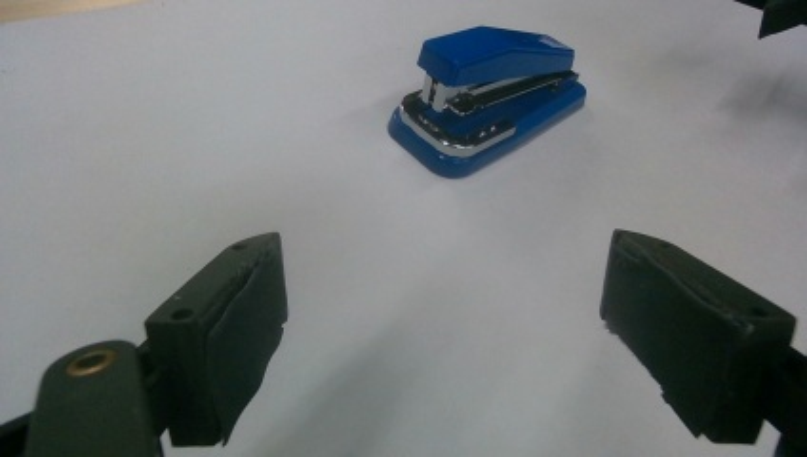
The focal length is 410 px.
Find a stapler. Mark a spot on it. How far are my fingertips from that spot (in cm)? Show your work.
Where the fingertips would meet: pixel (438, 256), depth: about 11.4 cm
Stapler: pixel (503, 88), depth: about 22.5 cm
Ahead = object depth - fingertip depth = 22.5 - 11.4 = 11.1 cm
Right of the fingertips: about 4.5 cm
Down from the fingertips: about -8.4 cm
Total distance = sqrt(ahead^2 + right^2 + down^2) = sqrt(11.1^2 + 4.5^2 + (-8.4)^2) = 14.6 cm
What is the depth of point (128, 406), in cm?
5.1
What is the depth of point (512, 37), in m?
0.21
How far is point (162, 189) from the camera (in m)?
0.19
